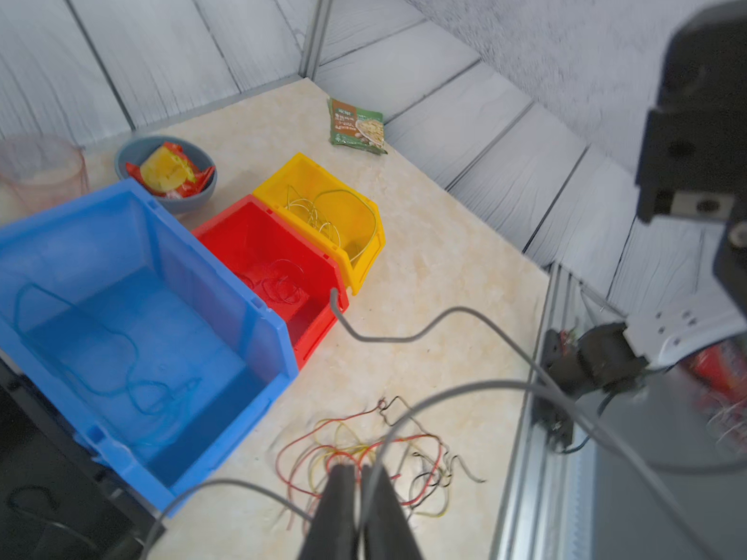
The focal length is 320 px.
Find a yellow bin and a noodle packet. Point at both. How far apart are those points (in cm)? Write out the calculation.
Yellow bin: at (333, 215), depth ~ 50.3 cm
Noodle packet: at (358, 132), depth ~ 67.9 cm
Difference across the image ~ 21.0 cm
Depth difference = 67.9 - 50.3 = 17.6 cm
Straight-line distance = sqrt(difference across the image**2 + depth difference**2) = sqrt(21.0**2 + 17.6**2) = 27.4 cm
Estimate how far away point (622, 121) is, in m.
0.575
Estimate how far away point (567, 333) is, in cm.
60.1
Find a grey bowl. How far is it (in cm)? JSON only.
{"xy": [139, 148], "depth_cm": 42.0}
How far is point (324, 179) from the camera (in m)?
0.469
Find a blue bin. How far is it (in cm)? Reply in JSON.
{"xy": [149, 344], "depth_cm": 33.9}
